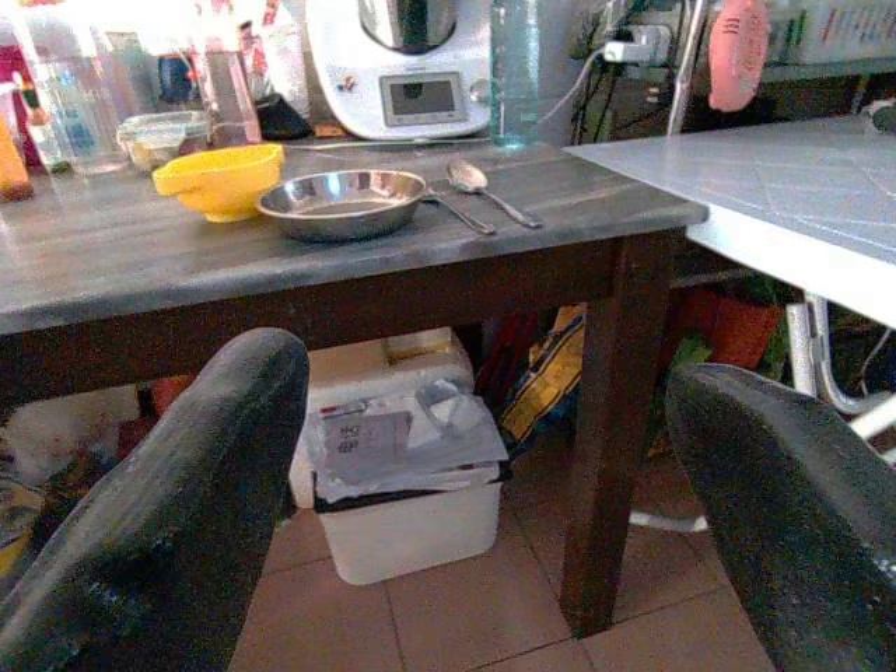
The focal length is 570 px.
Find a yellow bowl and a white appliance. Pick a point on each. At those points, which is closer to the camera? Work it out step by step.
Yellow bowl: pixel (219, 182), depth ≈ 52.3 cm
White appliance: pixel (387, 94), depth ≈ 83.0 cm
Compare the depths: 52.3 < 83.0
Closer: yellow bowl
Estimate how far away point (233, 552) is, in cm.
7.2
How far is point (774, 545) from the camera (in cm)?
7.3
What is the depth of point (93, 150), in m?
0.803
